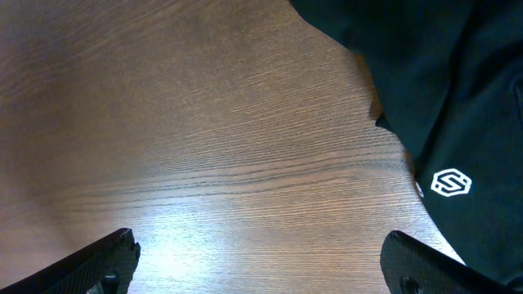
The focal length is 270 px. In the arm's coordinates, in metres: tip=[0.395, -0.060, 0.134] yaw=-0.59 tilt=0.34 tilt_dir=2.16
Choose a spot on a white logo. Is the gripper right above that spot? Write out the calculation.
White logo: pixel (451, 182)
Going straight down, the gripper lands at: (312, 140)
Gap right in the picture ≈ 0.098 m
Gap up in the picture ≈ -0.016 m
Picture right, in the arm's axes = (cos(yaw), sin(yaw)) = (cos(-0.59), sin(-0.59)) = (0.831, -0.556)
Picture up, in the arm's axes = (-sin(yaw), cos(yaw)) = (0.556, 0.831)
Move = gap right × picture right + gap up × picture up = 0.098 × (0.831, -0.556) + (-0.016) × (0.556, 0.831) = (0.073, -0.068) m
Goal = tip + move = (0.395, -0.060) + (0.073, -0.068) = (0.468, -0.128) m
Length of the move = √(0.073² + (-0.068)²) = 0.100 m
Lined up (within 0.02 m)? 0.100 ≥ 0.02, so no
